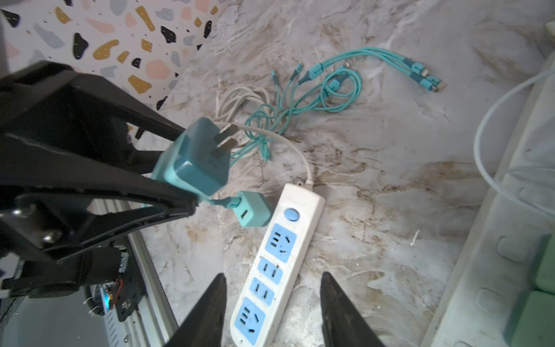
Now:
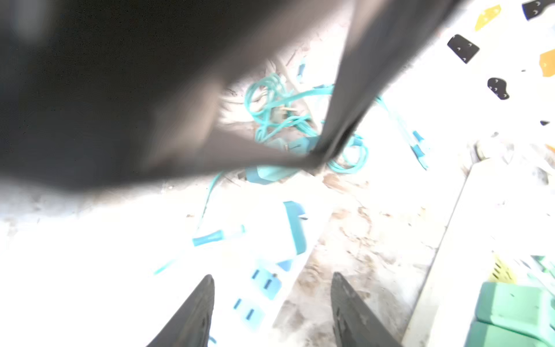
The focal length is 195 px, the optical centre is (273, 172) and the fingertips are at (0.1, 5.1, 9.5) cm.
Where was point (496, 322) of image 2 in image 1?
[540, 286]
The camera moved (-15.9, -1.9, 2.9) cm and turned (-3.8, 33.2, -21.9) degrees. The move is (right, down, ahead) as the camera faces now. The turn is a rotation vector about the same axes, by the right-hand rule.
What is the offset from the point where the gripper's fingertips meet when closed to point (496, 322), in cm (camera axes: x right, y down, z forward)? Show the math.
Match in image 1: (540, 286)
Lens distortion: small
Without the rotation = (540, 286) rotated by (3.8, -33.2, 21.9) degrees = (312, 276)
Parallax in x = 312 - 496 = -184 px
Pixels from centre = 312 - 273 = 39 px
Depth = (focal length * move right - pixels from centre * move ahead) / parallax = (195 * (-15.9) - 39 * 2.9) / (-184) = (-3100.5 - 113.1) / (-184) = -3213.6 / (-184) = 17.5 cm
Right of the camera ~ 20.2 cm
Down from the camera ~ 12.7 cm
Offset = (right, down, depth) - fingertips = (20.2, 12.7, 17.5) - (0.1, 5.1, 9.5) = (20.1, 7.6, 8.0) cm
If I closed now, would that point be between the fingertips? no
